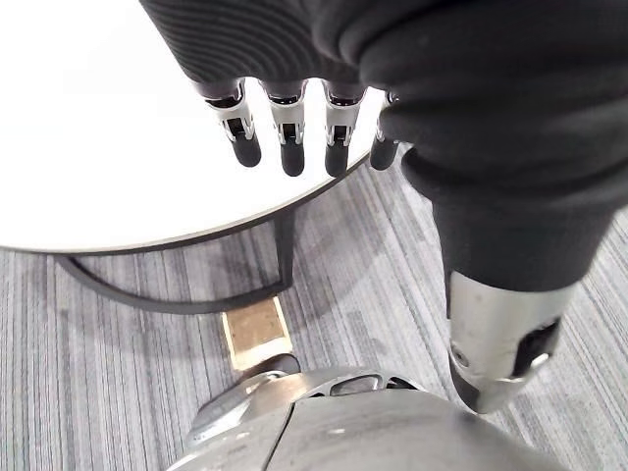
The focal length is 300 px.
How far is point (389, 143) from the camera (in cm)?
15.8
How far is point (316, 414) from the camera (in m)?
0.210
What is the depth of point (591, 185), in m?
0.054
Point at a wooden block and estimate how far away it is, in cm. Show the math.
Pixel: (256, 331)
Edges: (228, 343), (286, 325)
Size in the image = sqrt((286 - 228)^2 + (343 - 325)^2) = 61 px
True size: about 11.1 cm
Distance from the camera = focal length * true size / size in the image = 300 * 11.1 / 61 = 54.6 cm
